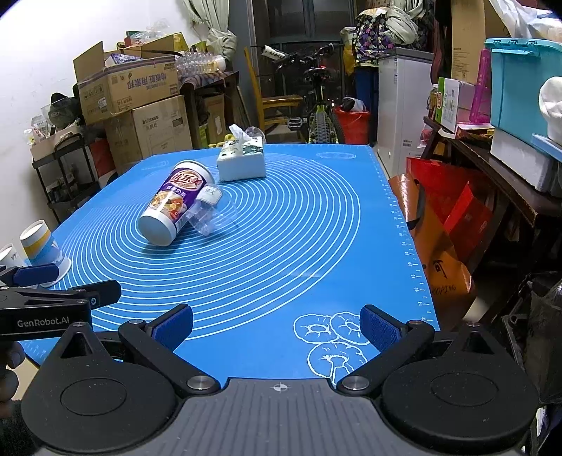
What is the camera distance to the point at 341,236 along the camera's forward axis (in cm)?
31.8

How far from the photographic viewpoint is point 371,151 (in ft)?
1.907

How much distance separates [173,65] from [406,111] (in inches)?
49.07

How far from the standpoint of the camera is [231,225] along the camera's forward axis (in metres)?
0.359

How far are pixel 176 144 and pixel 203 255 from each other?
113.8 cm

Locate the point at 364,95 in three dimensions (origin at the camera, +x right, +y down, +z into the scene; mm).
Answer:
(742, -1314, 1920)

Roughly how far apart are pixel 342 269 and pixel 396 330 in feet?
0.597

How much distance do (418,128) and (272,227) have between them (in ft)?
4.231

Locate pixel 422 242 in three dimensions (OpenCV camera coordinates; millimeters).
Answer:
(348, -11, 573)

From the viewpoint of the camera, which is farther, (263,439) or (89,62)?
(89,62)

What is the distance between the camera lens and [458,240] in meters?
0.677

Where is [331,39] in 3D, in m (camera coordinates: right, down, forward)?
(0.586, -2.321, 2.206)

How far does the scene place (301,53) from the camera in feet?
3.847

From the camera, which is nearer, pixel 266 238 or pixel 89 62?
pixel 266 238

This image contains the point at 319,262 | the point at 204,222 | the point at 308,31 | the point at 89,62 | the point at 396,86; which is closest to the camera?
the point at 319,262

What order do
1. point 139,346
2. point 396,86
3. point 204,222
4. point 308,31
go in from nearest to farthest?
point 139,346
point 204,222
point 396,86
point 308,31

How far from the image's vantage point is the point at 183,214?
33.0 cm

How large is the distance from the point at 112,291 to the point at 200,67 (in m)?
1.510

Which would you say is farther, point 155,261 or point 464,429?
point 155,261

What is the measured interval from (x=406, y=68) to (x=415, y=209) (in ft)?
3.185

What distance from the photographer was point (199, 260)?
0.992 ft

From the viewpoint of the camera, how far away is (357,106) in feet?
6.078

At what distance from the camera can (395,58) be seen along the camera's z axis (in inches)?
40.39
